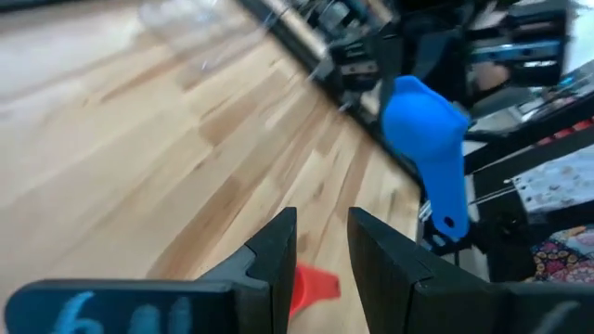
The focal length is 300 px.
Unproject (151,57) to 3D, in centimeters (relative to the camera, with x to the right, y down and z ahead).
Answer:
(-22.4, -16.9, 45.3)

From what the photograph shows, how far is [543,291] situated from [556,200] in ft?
11.40

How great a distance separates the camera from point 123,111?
385mm

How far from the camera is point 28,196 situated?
284 millimetres

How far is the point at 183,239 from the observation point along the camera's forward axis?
14.04 inches

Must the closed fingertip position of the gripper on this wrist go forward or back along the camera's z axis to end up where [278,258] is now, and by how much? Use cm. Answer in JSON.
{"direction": "back", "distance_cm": 4.2}

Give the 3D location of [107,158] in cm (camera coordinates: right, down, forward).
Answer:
(-22.2, -1.3, 34.5)

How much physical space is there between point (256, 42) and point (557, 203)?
3.13 m

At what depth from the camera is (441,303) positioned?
50 mm

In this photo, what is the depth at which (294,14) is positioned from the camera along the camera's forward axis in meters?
0.81

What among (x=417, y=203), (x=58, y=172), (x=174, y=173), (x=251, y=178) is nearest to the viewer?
(x=58, y=172)

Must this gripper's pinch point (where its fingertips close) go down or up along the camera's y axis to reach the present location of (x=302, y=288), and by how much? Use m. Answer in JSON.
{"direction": "down", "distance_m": 0.119}

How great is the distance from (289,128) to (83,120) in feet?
1.08

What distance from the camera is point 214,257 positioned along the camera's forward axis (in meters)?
0.37

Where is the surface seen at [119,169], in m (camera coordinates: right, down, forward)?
(-0.210, 0.000, 0.348)

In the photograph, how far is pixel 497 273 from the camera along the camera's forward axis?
2544 mm

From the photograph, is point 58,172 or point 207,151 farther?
point 207,151

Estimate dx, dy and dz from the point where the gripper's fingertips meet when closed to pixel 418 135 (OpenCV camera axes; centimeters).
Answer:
(6.4, -4.0, 7.8)

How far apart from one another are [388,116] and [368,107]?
0.62 m

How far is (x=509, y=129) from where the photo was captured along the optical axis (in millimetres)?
648

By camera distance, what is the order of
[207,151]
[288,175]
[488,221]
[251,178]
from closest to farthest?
1. [207,151]
2. [251,178]
3. [288,175]
4. [488,221]

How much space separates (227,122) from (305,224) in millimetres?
209

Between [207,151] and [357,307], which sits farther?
[357,307]

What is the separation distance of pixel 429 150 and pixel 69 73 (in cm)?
41.6

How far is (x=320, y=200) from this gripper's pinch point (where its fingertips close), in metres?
0.43

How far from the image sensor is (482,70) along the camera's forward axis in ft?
0.74

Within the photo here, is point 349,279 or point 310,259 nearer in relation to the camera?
point 310,259
